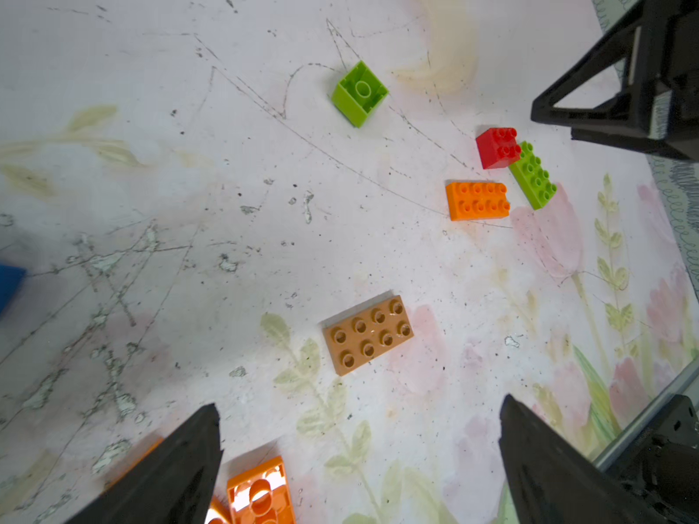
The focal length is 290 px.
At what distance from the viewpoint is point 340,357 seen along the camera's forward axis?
0.666ft

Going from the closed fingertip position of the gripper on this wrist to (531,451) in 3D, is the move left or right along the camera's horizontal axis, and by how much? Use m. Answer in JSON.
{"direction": "right", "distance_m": 0.045}

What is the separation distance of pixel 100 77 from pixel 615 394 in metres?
0.520

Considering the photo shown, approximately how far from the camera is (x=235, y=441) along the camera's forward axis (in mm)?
184

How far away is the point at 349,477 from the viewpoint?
204mm

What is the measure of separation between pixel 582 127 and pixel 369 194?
0.490 feet

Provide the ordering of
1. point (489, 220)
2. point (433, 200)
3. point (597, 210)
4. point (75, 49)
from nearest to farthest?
1. point (75, 49)
2. point (433, 200)
3. point (489, 220)
4. point (597, 210)

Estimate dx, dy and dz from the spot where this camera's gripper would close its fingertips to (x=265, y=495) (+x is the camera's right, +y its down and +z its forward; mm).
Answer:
(-52, 78, 78)

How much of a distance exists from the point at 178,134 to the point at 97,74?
0.054 m

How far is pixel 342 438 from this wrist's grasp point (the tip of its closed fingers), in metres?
0.128

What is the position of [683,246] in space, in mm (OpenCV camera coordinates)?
(551, -25, 460)

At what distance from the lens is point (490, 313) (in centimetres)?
26.6

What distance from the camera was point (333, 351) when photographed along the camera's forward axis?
20.4 cm

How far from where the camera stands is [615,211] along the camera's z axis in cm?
35.9

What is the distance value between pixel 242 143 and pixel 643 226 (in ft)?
1.641

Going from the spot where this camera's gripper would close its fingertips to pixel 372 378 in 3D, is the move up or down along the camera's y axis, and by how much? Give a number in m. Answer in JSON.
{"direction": "down", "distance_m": 0.032}

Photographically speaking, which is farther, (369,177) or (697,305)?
(697,305)

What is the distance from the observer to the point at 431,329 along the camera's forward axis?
242 mm

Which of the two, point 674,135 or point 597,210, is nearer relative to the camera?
point 674,135

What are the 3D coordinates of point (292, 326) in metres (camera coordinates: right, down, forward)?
(-0.038, 0.041, 0.205)

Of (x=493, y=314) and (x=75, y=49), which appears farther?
(x=493, y=314)

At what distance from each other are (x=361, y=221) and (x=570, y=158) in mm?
293

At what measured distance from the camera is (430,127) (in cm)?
27.3

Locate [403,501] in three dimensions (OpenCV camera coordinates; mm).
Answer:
(39, 162, 214)

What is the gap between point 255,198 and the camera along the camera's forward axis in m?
0.208

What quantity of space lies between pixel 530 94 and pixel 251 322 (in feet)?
1.246

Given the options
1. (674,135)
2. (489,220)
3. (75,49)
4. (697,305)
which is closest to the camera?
(674,135)
